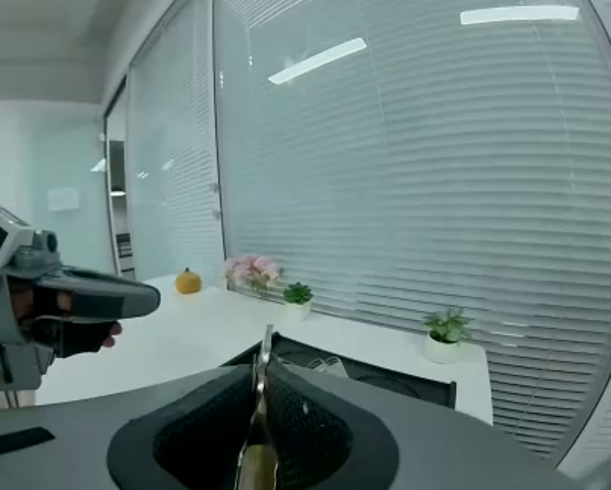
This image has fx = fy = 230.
**I need to know if point (x=407, y=146) is closer than 30 centimetres to the camera. True or false?**
False.

**closer to camera: point (x=294, y=343) or point (x=96, y=173)?**
Point (x=294, y=343).

**Please compare point (x=419, y=386) and point (x=144, y=363) and say which is nearer to the camera.**
Point (x=419, y=386).

